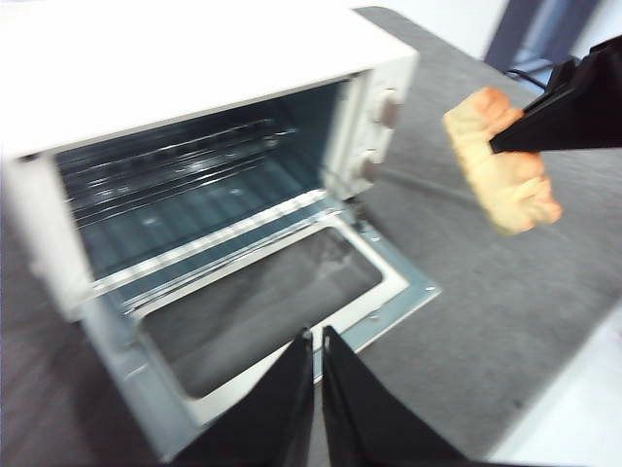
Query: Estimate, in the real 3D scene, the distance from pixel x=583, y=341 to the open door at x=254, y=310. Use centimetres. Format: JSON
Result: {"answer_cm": 36.0}
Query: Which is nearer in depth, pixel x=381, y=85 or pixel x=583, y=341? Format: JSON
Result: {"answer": "pixel x=381, y=85"}
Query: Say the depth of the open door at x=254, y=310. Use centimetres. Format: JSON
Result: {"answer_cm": 43.1}
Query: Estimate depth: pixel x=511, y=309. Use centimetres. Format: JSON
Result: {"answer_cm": 49.7}
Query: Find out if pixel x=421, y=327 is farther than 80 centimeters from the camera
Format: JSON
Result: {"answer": false}
